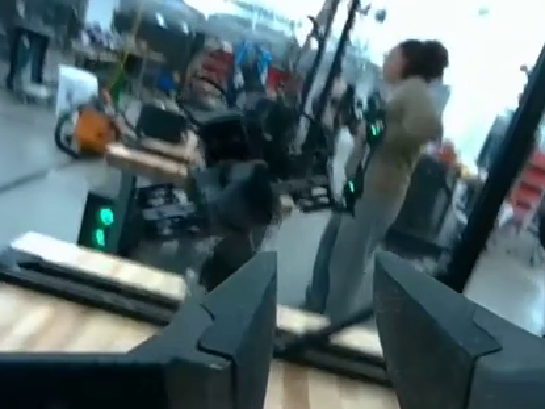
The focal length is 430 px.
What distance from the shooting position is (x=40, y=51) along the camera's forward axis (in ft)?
17.496

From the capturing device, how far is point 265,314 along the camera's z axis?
0.082m

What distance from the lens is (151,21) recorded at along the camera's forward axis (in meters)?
5.050

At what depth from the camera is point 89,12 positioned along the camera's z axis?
5142 mm

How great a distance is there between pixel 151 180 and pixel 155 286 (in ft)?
3.442

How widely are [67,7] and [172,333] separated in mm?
6151

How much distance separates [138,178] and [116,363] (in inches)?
75.63

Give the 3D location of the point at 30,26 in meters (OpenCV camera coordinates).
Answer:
(-2.965, -2.183, 5.279)

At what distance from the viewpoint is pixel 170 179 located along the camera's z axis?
180.4 cm

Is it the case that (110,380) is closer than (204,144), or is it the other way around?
(110,380)

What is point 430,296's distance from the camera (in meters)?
0.077

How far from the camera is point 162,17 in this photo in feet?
16.575

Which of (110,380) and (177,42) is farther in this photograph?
(177,42)

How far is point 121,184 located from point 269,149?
5.192 ft

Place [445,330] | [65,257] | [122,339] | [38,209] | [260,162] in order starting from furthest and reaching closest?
[38,209] > [65,257] > [122,339] > [260,162] > [445,330]

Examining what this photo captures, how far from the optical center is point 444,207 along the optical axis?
354.7cm

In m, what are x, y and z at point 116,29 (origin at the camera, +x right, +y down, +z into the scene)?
(-1.870, -2.099, 5.126)
